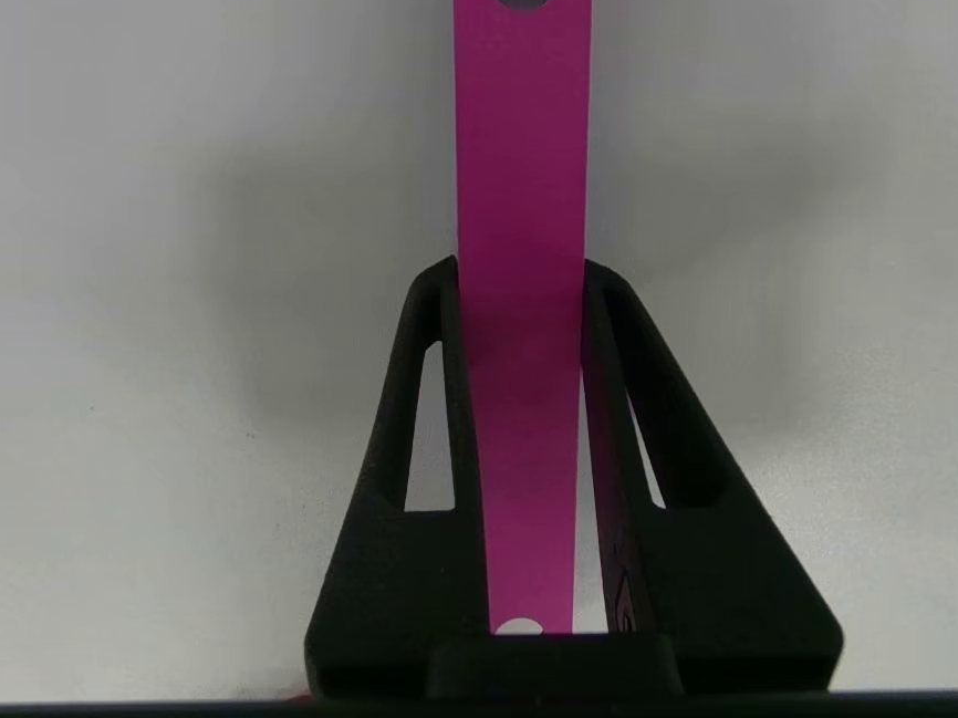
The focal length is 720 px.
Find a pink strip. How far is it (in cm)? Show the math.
Position in the image: (522, 143)
Opposite edges: (459, 277), (583, 277)
Size in pixels = 583 − 459 = 124 px
Real size ≈ 1.9 cm
Distance from the camera = focal length × real size ÷ size in pixels = 720 × 1.9 ÷ 124 = 11.0 cm
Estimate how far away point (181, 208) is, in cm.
12.8
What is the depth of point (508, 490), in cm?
12.2
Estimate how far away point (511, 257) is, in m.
0.107
